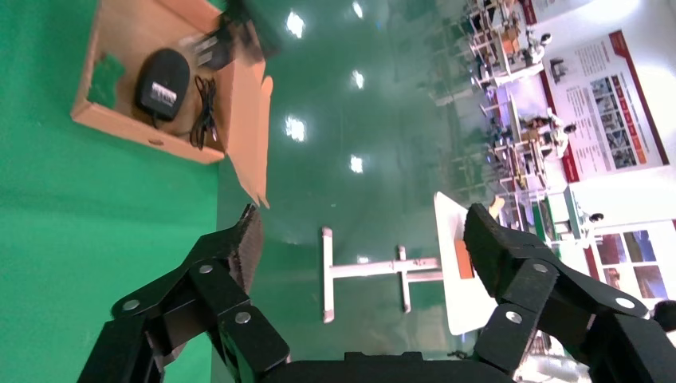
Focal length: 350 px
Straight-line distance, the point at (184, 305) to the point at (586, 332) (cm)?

11.2 cm

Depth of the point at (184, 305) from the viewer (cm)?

9.7 cm

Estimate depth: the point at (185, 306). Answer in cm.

9.7 cm

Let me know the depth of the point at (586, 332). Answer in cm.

9.5 cm

